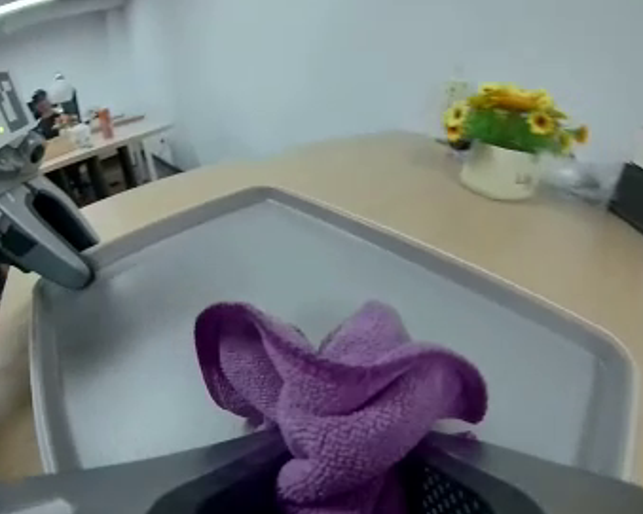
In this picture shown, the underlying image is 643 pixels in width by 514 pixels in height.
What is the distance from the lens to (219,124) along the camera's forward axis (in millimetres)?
1846

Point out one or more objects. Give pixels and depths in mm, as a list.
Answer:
- crumpled purple cloth (346,389): 74 mm

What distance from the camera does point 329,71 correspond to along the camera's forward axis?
1.026m

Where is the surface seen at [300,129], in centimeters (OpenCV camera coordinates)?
(-10.2, -58.8, 128.7)

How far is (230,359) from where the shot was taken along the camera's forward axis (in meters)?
0.103

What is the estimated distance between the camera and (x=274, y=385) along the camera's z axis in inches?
3.73

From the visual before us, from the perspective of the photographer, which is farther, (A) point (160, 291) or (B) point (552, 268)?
(B) point (552, 268)

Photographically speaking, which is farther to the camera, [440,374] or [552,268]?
[552,268]

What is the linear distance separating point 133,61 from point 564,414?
446.8 cm

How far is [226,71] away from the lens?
5.105ft

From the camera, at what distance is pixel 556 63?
487 millimetres

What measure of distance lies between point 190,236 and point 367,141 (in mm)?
570

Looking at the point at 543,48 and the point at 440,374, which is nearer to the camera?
the point at 440,374

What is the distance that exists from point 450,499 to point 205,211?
31.2cm

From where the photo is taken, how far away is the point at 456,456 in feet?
0.216

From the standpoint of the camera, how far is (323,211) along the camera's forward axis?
0.283 m

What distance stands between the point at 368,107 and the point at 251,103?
32.50 inches

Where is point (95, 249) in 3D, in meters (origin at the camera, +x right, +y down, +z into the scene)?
(-0.209, -0.011, 0.234)
